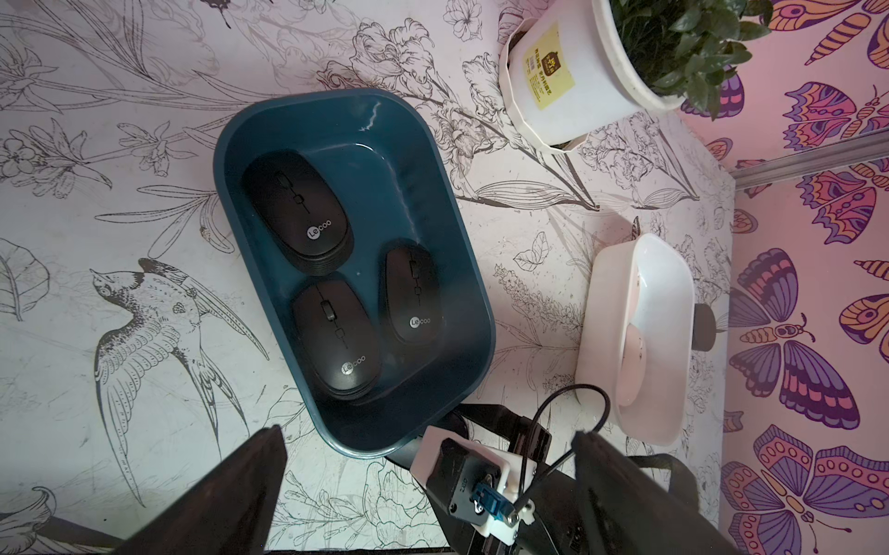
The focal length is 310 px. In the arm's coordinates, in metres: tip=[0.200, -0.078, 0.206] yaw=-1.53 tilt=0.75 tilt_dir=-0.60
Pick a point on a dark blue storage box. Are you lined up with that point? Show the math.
Dark blue storage box: pixel (385, 193)
Spot straight below the gripper: (324, 363)
Offset right in the picture ~ 0.058 m
Offset up in the picture ~ 0.146 m
Picture right, in the arm's axes = (cos(yaw), sin(yaw)) = (cos(-1.53), sin(-1.53)) = (0.041, -0.999)
Picture up, in the arm's axes = (-sin(yaw), cos(yaw)) = (0.999, 0.041)
Move = offset right * picture right + offset up * picture up = 0.058 * (0.041, -0.999) + 0.146 * (0.999, 0.041) = (0.148, -0.052) m
Goal = tip + move = (0.200, -0.078) + (0.148, -0.052) = (0.348, -0.130) m
Length of the move = sqrt(0.148**2 + (-0.052)**2) = 0.157 m
Lined up (within 0.02 m)? 0.157 >= 0.02, so no
